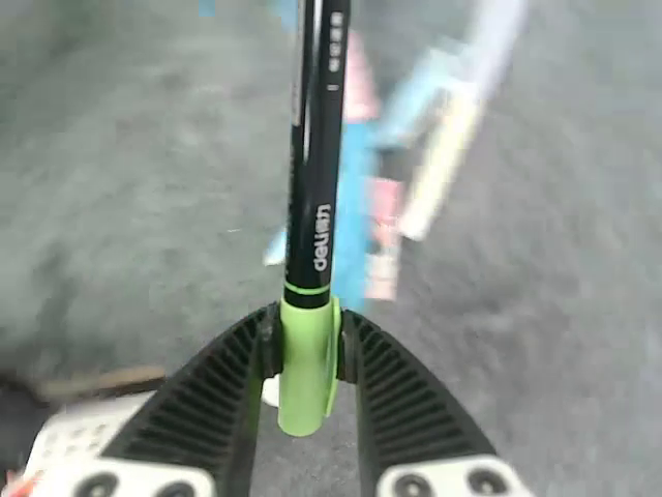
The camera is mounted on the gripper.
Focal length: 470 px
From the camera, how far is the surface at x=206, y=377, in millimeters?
Roughly 100 mm
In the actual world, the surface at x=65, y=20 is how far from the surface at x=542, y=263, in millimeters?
Roughly 264 mm
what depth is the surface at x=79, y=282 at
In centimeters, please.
Roughly 22.4 cm
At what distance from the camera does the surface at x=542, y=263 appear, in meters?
Roughly 0.262 m
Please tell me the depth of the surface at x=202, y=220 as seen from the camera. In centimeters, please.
Roughly 22.7 cm
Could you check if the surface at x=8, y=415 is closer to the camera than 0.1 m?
No
